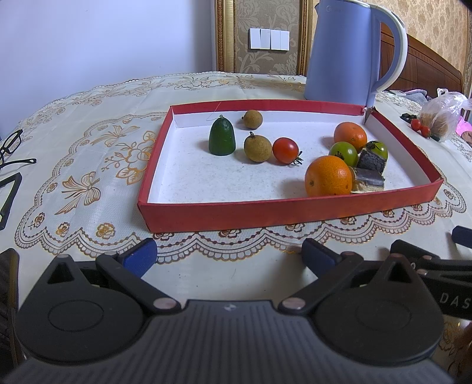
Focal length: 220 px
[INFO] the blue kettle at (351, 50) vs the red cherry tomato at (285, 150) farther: the blue kettle
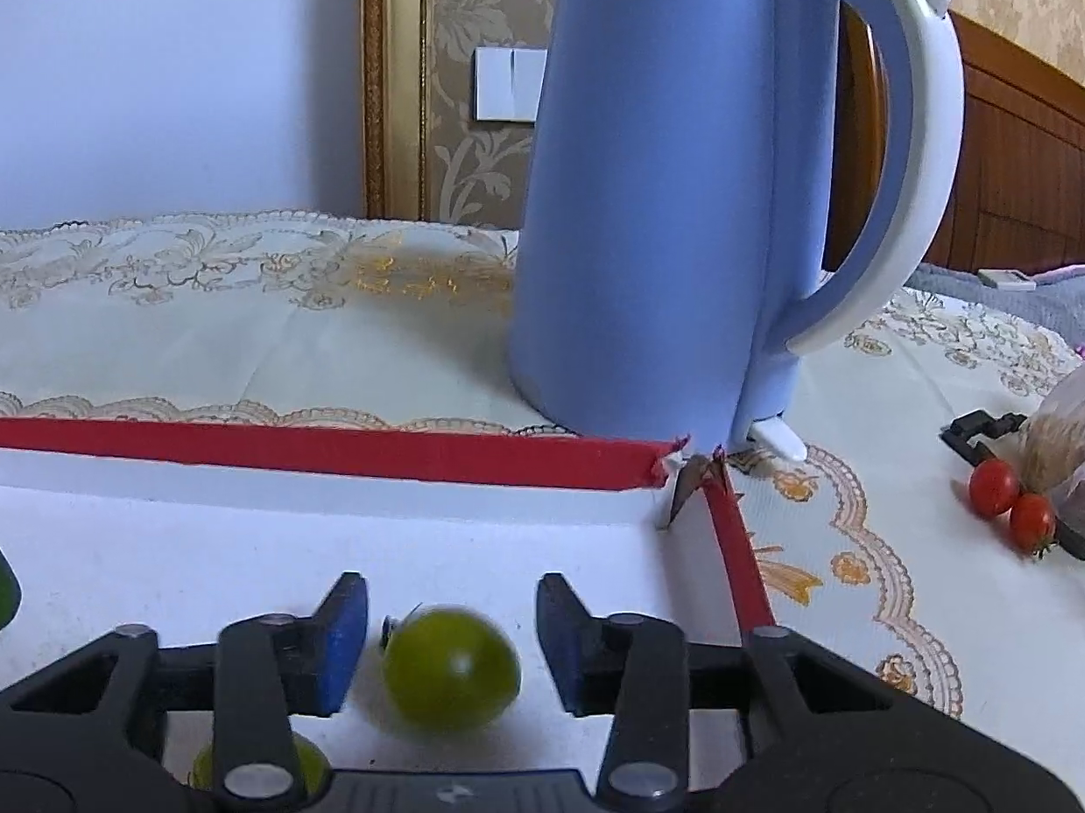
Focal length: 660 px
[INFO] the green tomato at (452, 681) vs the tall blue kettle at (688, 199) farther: the tall blue kettle
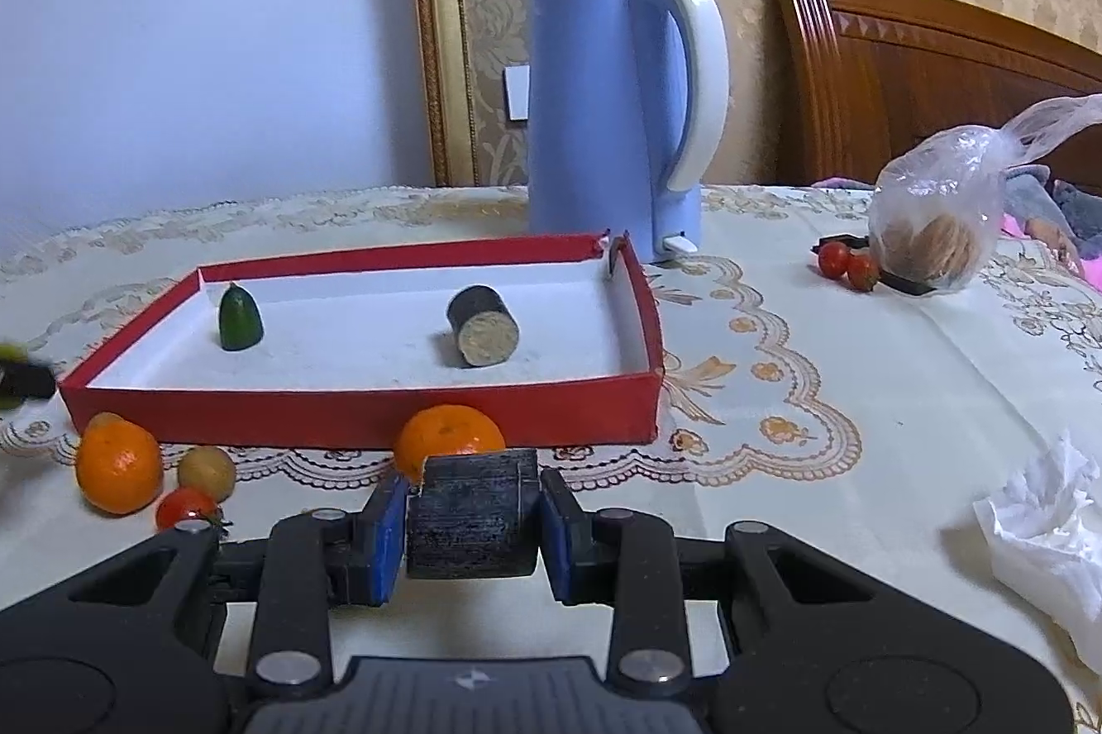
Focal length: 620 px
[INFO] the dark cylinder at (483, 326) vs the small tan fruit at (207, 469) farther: the dark cylinder
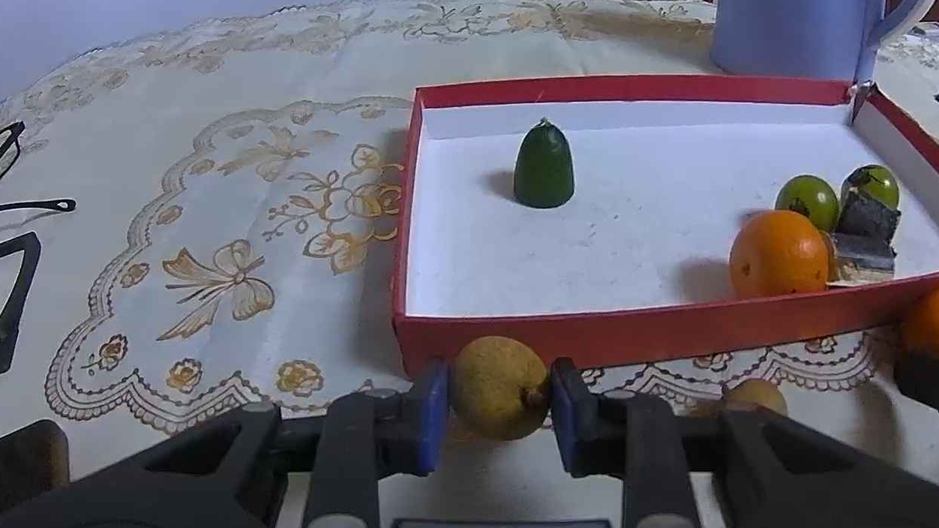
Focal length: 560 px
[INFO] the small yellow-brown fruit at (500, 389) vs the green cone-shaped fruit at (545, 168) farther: the green cone-shaped fruit
